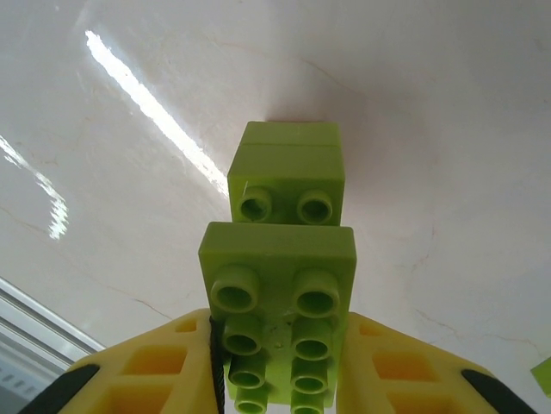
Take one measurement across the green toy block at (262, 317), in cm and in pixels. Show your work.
Real span ≈ 3.1 cm
Edges: (213, 316), (346, 321)
Span in the image = √((346 - 213)² + (321 - 316)²) = 133 px
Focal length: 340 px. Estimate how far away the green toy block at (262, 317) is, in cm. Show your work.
Depth = focal length · real span / span in the image = 340 · 3.1 / 133 = 7.9 cm
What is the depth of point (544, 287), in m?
0.205
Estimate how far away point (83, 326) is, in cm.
25.7
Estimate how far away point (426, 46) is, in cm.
14.1
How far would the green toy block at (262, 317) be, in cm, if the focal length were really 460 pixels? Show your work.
Depth = focal length · real span / span in the image = 460 · 3.1 / 133 = 10.7 cm
